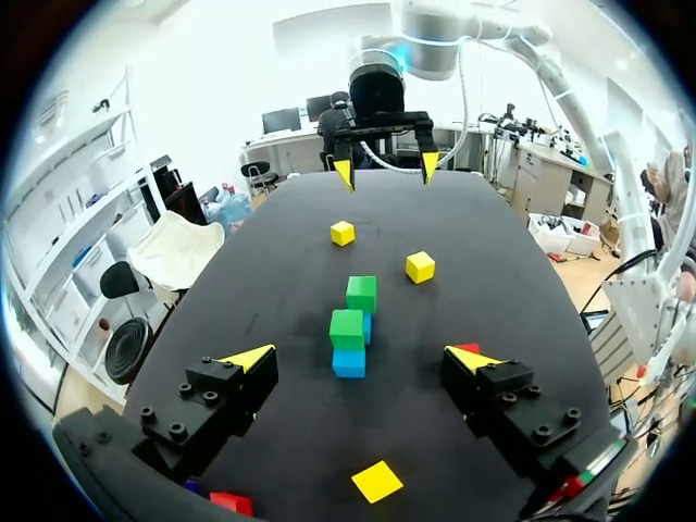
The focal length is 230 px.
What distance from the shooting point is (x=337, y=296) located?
1.049ft

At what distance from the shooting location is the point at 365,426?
0.601ft

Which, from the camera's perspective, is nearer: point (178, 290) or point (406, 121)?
point (406, 121)

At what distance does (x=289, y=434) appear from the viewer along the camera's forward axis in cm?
17.7

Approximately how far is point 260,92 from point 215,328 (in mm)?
3419

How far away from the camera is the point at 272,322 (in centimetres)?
29.0

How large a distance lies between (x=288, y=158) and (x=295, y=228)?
302.6 cm

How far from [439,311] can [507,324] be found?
0.098 m

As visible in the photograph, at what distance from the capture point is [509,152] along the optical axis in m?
1.761

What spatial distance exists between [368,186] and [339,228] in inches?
11.05

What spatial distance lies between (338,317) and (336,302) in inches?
3.59

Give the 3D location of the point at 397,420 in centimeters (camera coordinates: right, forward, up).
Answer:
(3.8, 18.5, -15.1)

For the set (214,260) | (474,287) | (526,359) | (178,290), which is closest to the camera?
(526,359)

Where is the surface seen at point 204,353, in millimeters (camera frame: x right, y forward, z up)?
(-213, 248, -122)

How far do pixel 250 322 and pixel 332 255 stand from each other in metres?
0.178

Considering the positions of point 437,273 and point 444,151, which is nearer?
point 437,273

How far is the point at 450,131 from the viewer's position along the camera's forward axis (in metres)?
2.256

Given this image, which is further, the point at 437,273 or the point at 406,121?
the point at 437,273

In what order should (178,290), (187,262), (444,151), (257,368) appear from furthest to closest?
(444,151)
(187,262)
(178,290)
(257,368)

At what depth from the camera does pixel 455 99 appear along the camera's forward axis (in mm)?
2072

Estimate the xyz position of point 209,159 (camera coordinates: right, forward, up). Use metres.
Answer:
(-1.614, 1.894, 1.155)

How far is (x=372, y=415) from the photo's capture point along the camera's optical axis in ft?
0.629

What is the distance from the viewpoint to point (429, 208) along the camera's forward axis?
0.496 m
